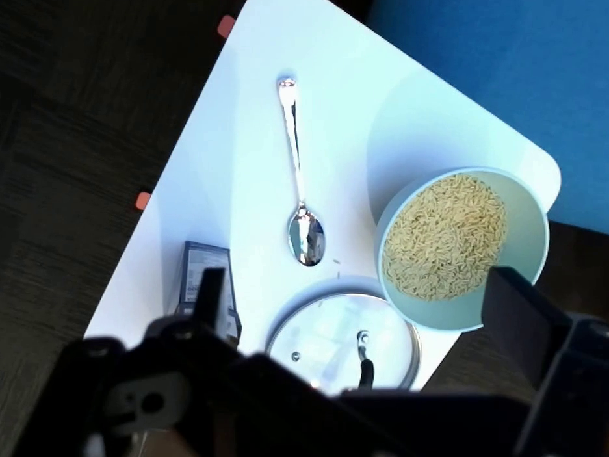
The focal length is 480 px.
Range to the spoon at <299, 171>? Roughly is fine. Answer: The depth is 44 centimeters.
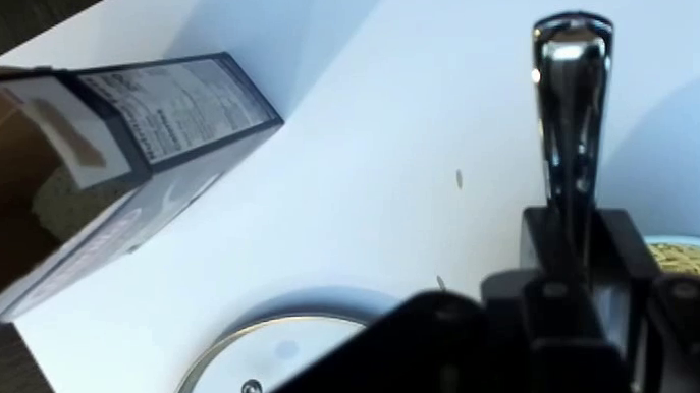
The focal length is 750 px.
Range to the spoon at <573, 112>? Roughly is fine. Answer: The depth is 15 centimeters.
